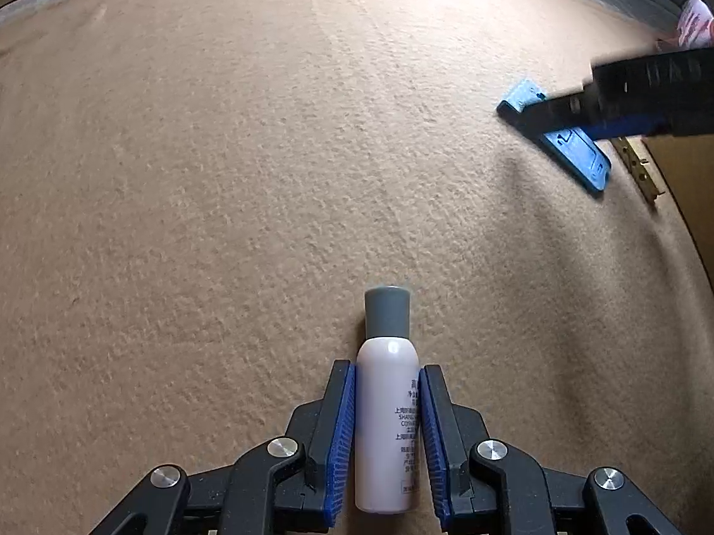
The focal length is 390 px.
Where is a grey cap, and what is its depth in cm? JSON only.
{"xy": [386, 303], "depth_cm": 12.7}
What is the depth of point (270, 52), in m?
0.186
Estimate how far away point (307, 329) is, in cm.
14.1
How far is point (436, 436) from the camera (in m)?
0.087
